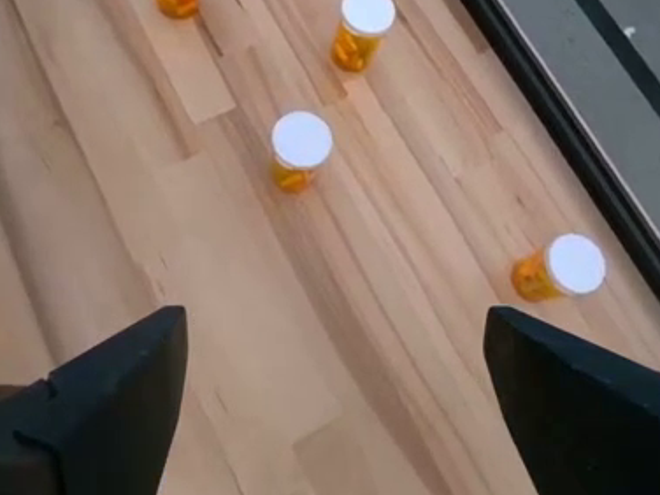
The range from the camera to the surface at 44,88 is 46 centimetres.
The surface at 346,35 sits 48 centimetres from the camera.
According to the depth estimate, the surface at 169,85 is 49 centimetres from the camera.
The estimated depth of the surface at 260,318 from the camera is 45 centimetres.
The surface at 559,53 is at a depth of 163 centimetres.
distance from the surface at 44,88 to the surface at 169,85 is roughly 11 centimetres
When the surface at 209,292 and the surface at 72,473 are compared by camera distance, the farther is the surface at 209,292.
